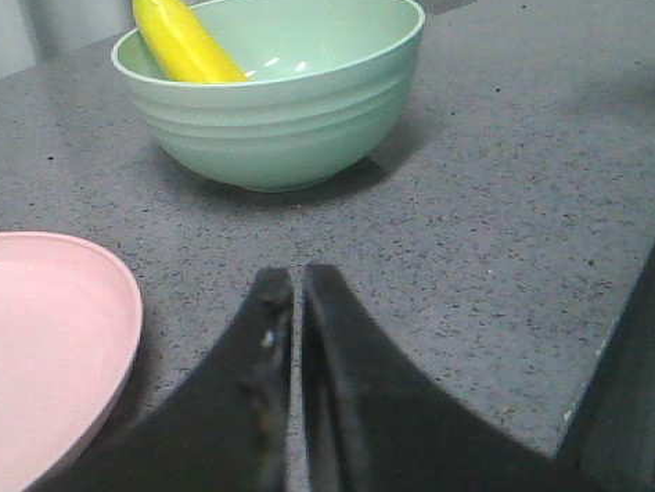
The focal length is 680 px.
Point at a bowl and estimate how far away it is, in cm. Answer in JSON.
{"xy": [326, 56], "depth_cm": 51.5}
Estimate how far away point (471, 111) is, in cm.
52.9
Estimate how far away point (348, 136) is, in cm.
37.3
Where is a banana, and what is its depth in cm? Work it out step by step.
Location: (187, 53)
Opposite edges: (158, 60), (201, 24)
Apparent size = √((201 − 158)² + (60 − 24)²) = 56 px
True size ≈ 3.5 cm
Distance = focal length × true size ÷ apparent size = 680 × 3.5 ÷ 56 = 42.5 cm
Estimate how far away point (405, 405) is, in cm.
7.0
